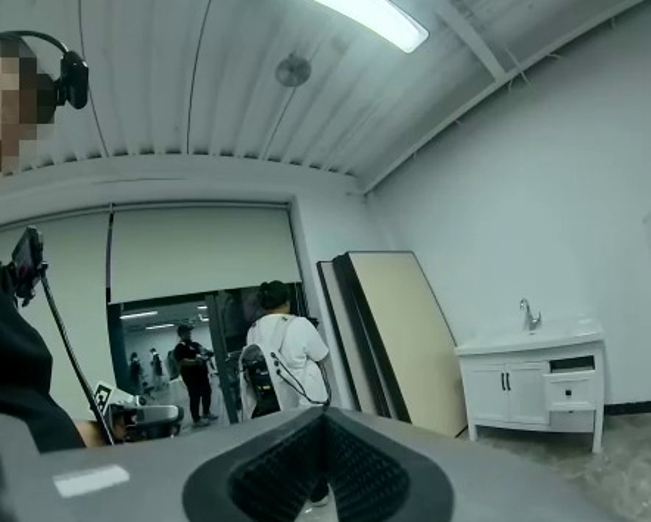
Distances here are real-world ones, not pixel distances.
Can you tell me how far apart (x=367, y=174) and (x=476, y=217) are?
4.746ft

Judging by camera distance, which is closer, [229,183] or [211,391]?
[211,391]

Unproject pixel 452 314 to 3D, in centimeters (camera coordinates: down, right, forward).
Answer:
(51.2, 129.7, 202.5)

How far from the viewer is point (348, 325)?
199.2cm

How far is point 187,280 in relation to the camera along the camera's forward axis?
1.83 meters

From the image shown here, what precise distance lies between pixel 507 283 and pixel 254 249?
2388 millimetres

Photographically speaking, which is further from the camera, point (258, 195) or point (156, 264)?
point (258, 195)

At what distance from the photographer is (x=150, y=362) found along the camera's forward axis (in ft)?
4.97

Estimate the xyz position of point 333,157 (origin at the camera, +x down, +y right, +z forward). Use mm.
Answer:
(-1182, 88, 2482)

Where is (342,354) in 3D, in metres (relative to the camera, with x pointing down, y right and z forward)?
(0.850, 0.154, 1.906)

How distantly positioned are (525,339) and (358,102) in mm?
2301

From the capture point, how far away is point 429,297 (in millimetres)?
2148

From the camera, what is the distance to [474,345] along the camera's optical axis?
1.40 metres

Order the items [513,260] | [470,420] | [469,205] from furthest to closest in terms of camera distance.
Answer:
[469,205], [513,260], [470,420]

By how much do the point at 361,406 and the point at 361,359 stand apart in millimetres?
428

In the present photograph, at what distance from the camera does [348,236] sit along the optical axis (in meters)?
2.58

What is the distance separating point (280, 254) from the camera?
235.9 centimetres

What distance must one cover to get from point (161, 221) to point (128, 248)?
38.7cm

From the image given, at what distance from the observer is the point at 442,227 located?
2157 mm

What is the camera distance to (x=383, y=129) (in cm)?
219.9

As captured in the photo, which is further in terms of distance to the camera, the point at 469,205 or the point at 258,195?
the point at 258,195

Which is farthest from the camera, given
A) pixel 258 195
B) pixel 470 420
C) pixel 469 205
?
pixel 258 195

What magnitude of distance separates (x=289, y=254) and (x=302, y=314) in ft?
2.18
